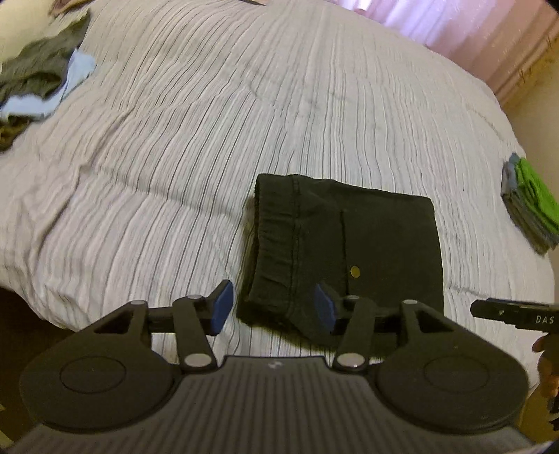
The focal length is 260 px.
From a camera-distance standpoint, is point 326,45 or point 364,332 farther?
point 326,45

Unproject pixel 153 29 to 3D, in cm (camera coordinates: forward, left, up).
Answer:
(39.8, 25.9, 41.5)

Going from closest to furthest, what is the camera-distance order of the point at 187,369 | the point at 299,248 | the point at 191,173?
the point at 187,369 → the point at 299,248 → the point at 191,173

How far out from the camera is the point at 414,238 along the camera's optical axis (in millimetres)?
341

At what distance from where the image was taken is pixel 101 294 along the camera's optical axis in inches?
9.52

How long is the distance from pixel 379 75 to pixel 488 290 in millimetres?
659

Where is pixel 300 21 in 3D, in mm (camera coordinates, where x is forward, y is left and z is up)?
(697, -88, 691)

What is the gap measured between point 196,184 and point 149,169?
0.247 feet

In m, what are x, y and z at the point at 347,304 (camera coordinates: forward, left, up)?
(0.098, -0.029, -0.032)

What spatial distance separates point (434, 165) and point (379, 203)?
1.090 feet

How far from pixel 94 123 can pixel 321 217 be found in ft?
1.32

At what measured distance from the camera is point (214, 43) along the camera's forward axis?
0.44 meters

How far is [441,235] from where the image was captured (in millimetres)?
435

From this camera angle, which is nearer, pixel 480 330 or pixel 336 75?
pixel 480 330

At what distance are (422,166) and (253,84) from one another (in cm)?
41.5

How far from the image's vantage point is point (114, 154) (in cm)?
33.2

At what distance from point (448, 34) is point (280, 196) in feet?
6.62

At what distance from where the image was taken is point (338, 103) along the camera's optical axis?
53.2 cm

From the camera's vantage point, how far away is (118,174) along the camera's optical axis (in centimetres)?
32.5

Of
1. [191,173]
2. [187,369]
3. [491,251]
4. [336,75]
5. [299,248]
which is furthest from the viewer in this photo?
[336,75]

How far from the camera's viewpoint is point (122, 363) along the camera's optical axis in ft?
0.17

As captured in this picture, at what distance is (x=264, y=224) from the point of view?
0.27 meters

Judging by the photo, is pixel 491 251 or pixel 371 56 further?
pixel 371 56
